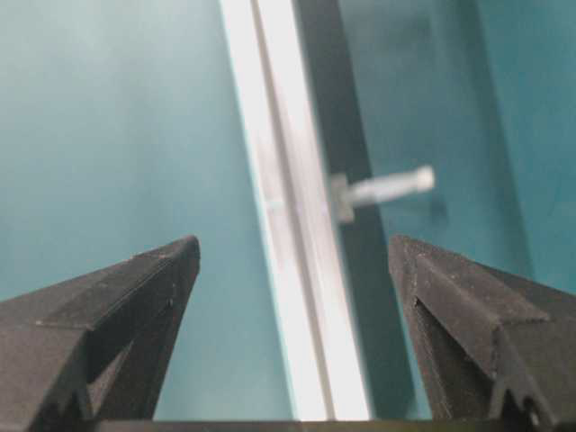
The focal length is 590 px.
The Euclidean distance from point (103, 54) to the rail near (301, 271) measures 17.2 cm.
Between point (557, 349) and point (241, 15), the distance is 23.4 cm.
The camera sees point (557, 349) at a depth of 8.0 cm.
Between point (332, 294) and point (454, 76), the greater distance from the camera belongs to point (454, 76).
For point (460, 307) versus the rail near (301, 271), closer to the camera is point (460, 307).
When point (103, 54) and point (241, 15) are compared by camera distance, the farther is point (103, 54).
